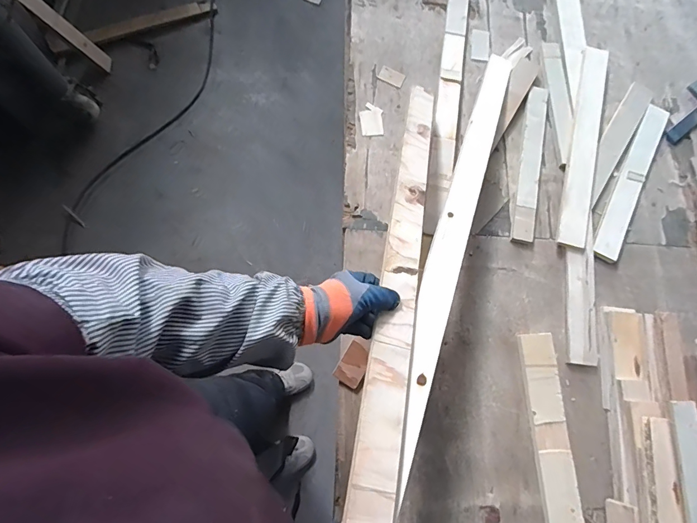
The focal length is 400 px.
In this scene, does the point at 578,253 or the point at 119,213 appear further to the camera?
the point at 119,213

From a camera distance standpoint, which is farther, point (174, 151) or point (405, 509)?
point (174, 151)

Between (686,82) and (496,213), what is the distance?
1.853ft

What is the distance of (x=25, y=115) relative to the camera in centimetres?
132.6

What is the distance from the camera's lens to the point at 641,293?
2.484 feet

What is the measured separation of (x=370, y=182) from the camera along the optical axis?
77.3cm

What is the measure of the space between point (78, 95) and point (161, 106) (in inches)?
10.23

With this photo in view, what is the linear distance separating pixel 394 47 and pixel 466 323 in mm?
588

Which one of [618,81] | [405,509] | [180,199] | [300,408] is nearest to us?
[405,509]

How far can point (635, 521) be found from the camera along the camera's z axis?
60.7 centimetres

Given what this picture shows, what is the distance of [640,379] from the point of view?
0.678 metres

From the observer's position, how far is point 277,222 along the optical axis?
54.58 inches

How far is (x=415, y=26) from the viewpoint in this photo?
855 mm

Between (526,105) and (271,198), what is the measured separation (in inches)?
34.39

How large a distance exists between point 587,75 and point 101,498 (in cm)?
103.3

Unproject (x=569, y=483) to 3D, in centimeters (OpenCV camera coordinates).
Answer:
(36.6, 36.7, 65.5)

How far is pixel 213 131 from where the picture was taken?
1459 millimetres

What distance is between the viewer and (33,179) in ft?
4.935

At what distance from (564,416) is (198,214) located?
4.028ft

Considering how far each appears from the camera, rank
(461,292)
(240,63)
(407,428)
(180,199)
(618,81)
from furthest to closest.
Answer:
(240,63) > (180,199) > (618,81) > (461,292) > (407,428)

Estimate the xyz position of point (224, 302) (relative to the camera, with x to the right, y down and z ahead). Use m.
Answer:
(-0.114, 0.038, 0.366)

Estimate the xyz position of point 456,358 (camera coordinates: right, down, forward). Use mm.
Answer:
(192, 173, 706)

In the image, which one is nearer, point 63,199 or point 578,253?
point 578,253
